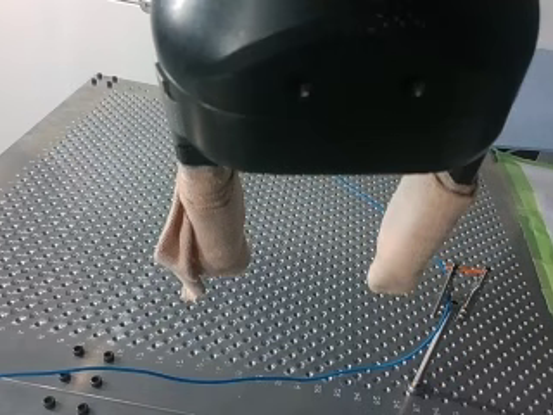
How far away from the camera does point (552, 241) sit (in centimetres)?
80.7

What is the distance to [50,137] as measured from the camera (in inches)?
33.04

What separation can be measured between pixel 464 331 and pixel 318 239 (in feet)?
0.72

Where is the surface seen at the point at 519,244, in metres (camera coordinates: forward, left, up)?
(0.783, -0.365, -0.056)

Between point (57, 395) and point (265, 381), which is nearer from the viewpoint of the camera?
point (57, 395)

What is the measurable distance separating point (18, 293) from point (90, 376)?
0.466 feet

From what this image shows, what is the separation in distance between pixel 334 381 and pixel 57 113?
2.194 feet

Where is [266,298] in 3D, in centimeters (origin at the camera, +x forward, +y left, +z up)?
(61.2, 1.1, -10.6)

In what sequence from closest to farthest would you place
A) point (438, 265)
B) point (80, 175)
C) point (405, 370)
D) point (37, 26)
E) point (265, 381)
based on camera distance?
point (265, 381) < point (405, 370) < point (438, 265) < point (80, 175) < point (37, 26)

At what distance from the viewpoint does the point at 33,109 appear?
1676 mm

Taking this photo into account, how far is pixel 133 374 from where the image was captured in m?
0.50

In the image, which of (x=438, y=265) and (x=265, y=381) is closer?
(x=265, y=381)

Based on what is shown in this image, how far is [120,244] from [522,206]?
0.65 metres

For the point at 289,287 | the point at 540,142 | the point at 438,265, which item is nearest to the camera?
the point at 289,287

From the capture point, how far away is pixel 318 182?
851 mm

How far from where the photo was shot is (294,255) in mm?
687

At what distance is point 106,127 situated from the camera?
89.5 cm

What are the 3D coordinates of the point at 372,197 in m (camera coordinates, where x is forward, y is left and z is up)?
(0.834, -0.153, 0.015)

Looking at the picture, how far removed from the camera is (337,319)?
23.71 inches

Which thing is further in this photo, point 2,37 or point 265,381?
point 2,37

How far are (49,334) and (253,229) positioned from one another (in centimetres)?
29.3

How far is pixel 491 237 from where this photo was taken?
0.79 meters

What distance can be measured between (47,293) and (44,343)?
0.230 ft
